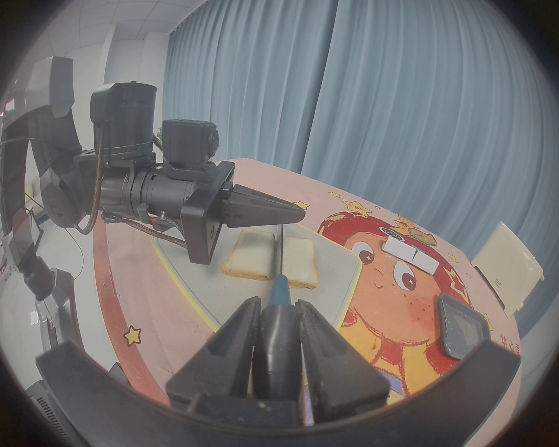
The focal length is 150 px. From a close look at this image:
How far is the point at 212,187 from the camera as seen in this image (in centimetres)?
10.4

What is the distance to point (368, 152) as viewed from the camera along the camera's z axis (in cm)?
77.5

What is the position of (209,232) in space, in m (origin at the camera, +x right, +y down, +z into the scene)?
(-0.046, 0.006, 0.096)

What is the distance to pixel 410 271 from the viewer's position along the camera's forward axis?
20.2 cm

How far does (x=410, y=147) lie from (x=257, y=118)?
3.660ft

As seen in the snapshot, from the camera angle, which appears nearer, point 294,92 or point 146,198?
point 146,198

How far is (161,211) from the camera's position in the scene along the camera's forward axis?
0.333 ft

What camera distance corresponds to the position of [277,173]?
508 millimetres

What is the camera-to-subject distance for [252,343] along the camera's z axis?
6.0 centimetres

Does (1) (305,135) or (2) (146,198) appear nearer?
(2) (146,198)

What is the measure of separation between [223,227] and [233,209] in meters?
0.113

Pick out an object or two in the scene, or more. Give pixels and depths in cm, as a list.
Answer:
- pale cutting board (221, 291): 14.1 cm
- knife blade (279, 247): 19.0 cm

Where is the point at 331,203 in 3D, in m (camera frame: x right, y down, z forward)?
(0.133, -0.050, 0.371)

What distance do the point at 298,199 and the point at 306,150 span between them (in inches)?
30.93

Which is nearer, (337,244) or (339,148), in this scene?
(337,244)

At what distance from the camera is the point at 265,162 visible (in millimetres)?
1215

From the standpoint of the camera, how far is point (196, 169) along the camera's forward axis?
0.099m

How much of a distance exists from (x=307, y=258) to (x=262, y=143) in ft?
4.012
